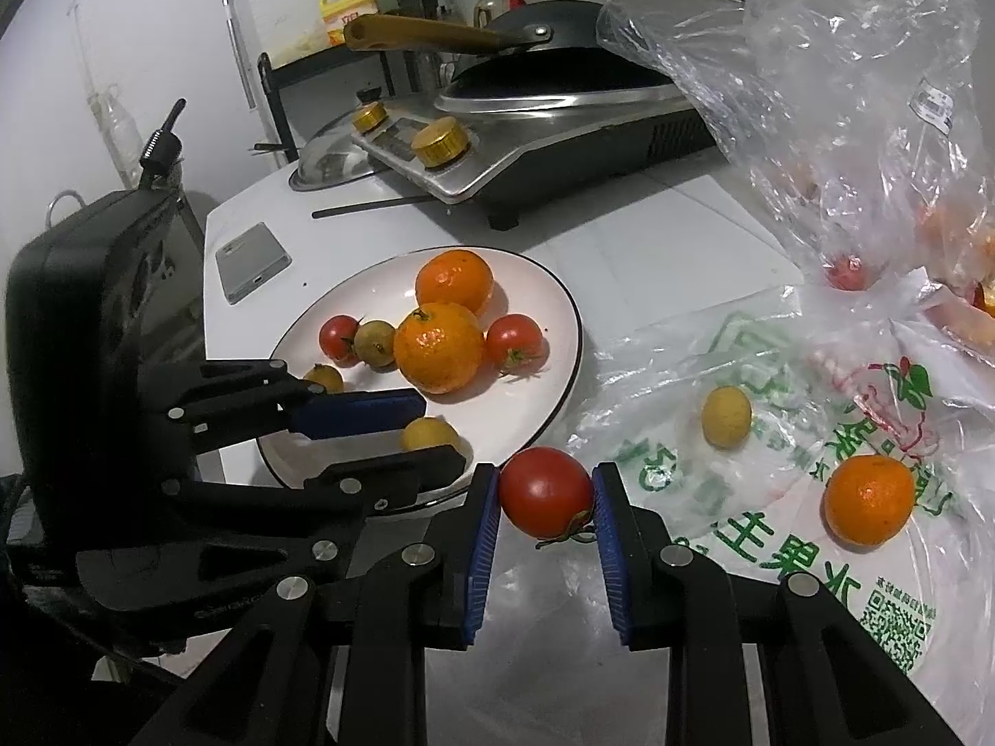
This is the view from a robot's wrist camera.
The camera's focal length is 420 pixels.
I want to know how far the printed white plastic bag at <861, 567> is from the camera. Measure in inches.
Approximately 5.1 in.
Which is the closer of the two, the pale yellow fruit at <725, 416> or the small round red tomato at <546, 491>?
The small round red tomato.
Is the small round red tomato at <546, 491>'s width bigger than 0.4 in?
Yep.
i need the depth for the smaller orange mandarin at <868, 497>
Measure in inches.
Approximately 4.8 in.
